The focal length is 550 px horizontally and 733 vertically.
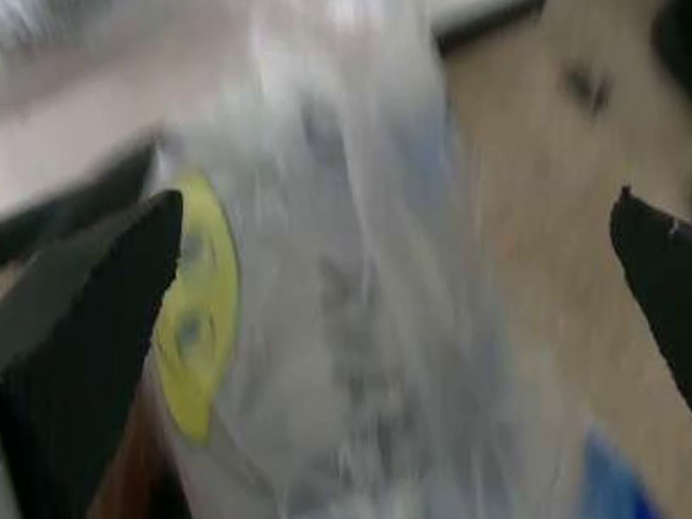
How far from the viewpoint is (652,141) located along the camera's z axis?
0.694 m

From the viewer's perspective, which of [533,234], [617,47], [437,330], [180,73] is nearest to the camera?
[437,330]

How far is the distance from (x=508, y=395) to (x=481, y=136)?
44.7 centimetres

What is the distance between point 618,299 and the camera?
59.0 cm

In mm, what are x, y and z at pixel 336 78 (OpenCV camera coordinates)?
(-5, -76, 302)

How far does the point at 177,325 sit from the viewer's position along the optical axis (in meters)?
0.249

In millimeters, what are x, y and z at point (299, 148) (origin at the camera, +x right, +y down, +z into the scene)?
(-24, -43, 282)

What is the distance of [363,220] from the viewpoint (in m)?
0.271

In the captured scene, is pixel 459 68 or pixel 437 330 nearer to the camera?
pixel 437 330

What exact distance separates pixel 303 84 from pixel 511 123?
45.3cm

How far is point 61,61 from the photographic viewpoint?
33.2cm

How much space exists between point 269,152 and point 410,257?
3.25 inches

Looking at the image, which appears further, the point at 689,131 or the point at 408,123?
the point at 689,131

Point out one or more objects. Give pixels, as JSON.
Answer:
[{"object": "crumpled plastic bag", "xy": [336, 308]}]

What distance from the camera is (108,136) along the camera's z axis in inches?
19.76

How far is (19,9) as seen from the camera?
0.986 feet

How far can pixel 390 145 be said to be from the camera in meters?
0.291

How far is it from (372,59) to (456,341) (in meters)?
0.130
